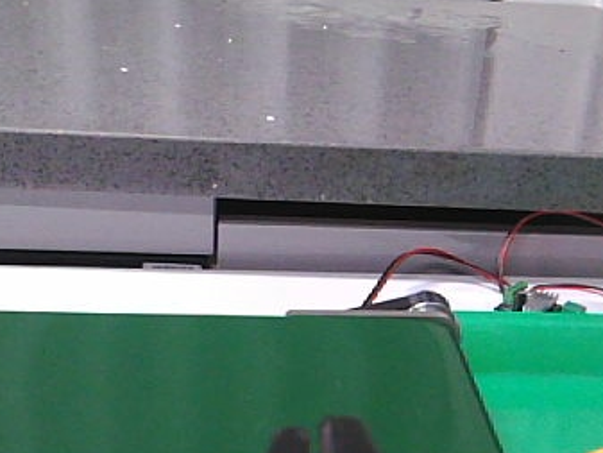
Is the surface at (179, 371) nearer the camera than the surface at (403, 276), or is it the reverse? Answer: surface at (179, 371)
The surface at (557, 201): less than 300 mm from camera? Answer: no
Of the two, the surface at (444, 410) and the surface at (271, 253), which is closest to the camera? Answer: surface at (444, 410)
